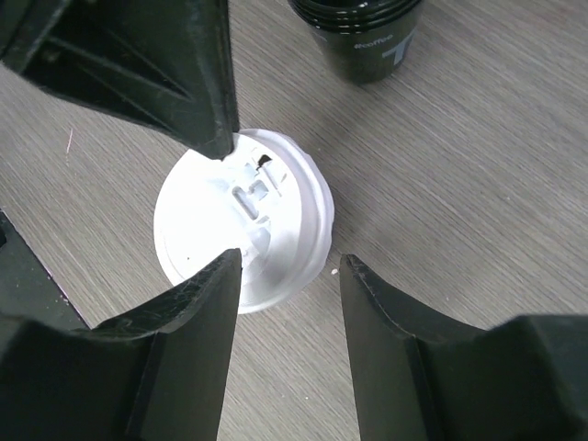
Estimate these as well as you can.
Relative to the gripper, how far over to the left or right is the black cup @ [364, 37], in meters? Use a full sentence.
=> The side-to-side move that centers the gripper on the black cup @ [364, 37] is 0.040 m to the right.
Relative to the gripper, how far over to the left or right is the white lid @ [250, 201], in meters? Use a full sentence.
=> The side-to-side move that centers the gripper on the white lid @ [250, 201] is 0.018 m to the left.
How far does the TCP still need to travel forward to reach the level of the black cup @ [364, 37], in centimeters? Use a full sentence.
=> The remaining forward travel before the fingers are even with the black cup @ [364, 37] is 12.3 cm.
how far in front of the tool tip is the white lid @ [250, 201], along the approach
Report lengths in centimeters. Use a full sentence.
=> Along where the gripper points, the separation between its tips and the white lid @ [250, 201] is 2.9 cm.
